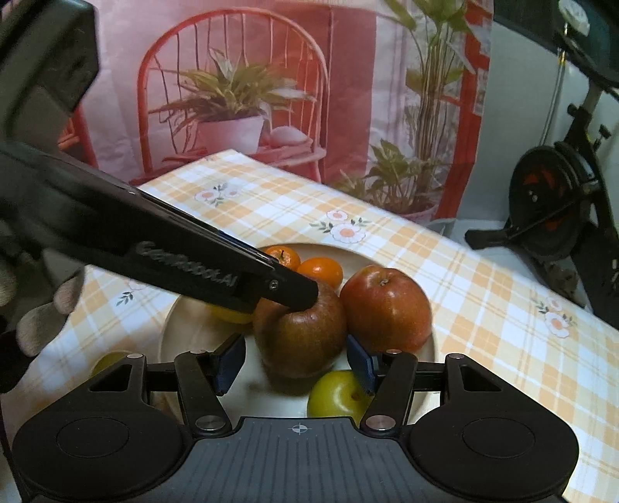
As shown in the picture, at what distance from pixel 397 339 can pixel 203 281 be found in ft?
0.429

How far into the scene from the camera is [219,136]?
554 mm

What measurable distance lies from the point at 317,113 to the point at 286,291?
0.571m

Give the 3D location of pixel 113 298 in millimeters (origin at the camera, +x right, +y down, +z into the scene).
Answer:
(-187, 29, 252)

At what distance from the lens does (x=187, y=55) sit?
0.418 metres

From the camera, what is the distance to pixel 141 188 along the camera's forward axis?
437 millimetres

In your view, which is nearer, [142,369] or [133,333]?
[142,369]

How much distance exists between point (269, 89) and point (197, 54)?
0.173 meters

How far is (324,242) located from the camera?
1.026 ft

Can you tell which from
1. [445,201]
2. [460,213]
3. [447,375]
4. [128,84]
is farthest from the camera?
[460,213]

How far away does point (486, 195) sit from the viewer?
1.151 meters

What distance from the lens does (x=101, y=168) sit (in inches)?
20.16

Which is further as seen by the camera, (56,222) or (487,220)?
(487,220)

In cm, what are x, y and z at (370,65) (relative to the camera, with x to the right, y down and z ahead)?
(16.8, -46.2, 51.6)

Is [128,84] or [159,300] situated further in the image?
[128,84]

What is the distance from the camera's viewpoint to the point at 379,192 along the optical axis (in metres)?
0.754

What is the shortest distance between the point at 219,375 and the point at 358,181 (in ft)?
2.324

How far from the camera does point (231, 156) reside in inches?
20.63

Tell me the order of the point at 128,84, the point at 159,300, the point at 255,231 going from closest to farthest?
1. the point at 159,300
2. the point at 255,231
3. the point at 128,84

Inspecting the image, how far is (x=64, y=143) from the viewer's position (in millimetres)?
436

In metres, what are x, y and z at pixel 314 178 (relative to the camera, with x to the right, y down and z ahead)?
(0.045, -0.226, 0.686)

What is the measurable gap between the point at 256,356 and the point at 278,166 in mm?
529

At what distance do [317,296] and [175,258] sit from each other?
0.100 metres
